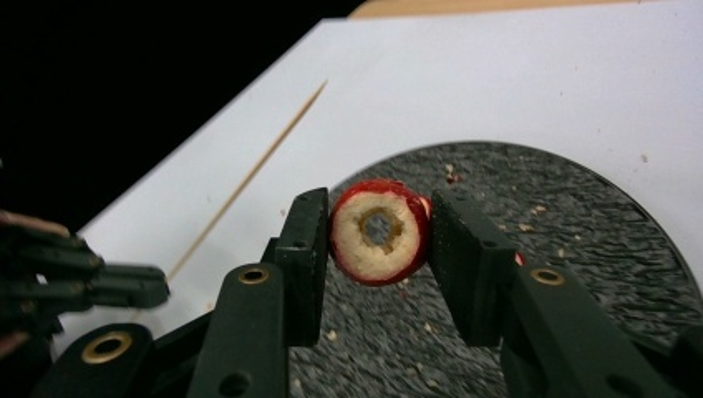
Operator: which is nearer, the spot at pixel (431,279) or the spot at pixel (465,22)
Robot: The spot at pixel (431,279).
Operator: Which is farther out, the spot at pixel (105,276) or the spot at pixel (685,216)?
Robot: The spot at pixel (105,276).
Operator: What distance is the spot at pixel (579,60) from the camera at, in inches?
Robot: Approx. 11 inches.
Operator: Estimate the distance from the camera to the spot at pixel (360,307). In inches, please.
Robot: Approx. 8 inches.
